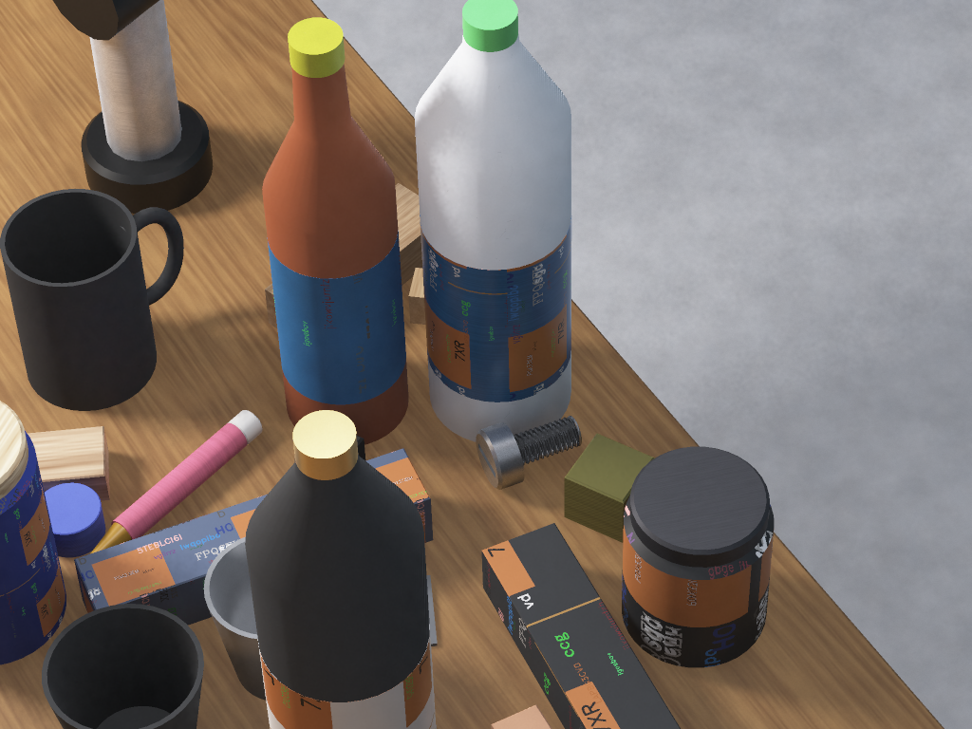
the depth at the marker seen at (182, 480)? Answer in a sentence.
From the lens, the marker seen at (182, 480) is about 1.71 m away.
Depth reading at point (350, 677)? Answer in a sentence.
Point (350, 677) has a depth from the camera of 1.42 m.
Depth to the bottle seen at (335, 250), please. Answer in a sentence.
Measured from the camera, the bottle seen at (335, 250) is 1.62 m away.
